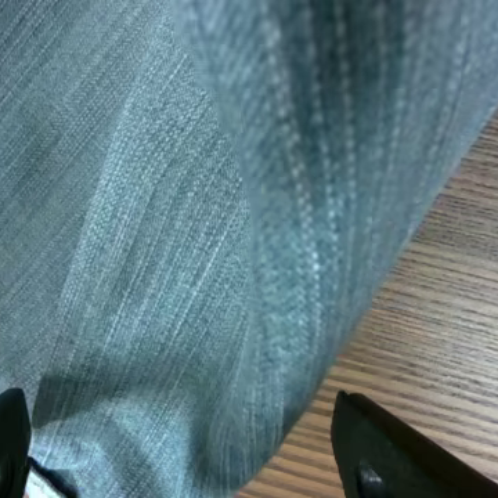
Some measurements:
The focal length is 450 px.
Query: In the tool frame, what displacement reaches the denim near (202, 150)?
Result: right by 0.3 centimeters, up by 4.8 centimeters and forward by 3.3 centimeters
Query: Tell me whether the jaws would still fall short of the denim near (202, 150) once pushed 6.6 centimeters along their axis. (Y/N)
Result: N
